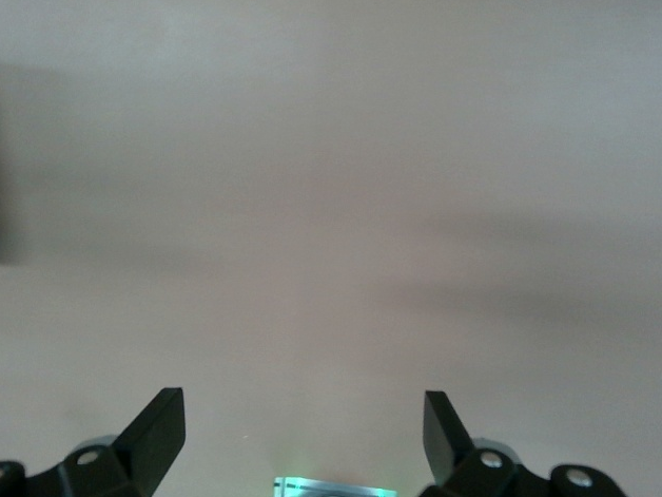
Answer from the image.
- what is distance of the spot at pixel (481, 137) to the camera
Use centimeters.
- Maybe 46.6 centimeters.
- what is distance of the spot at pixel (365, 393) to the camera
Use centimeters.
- Maybe 58.4 centimeters.
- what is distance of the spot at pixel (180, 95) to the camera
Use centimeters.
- Maybe 47.4 centimeters.
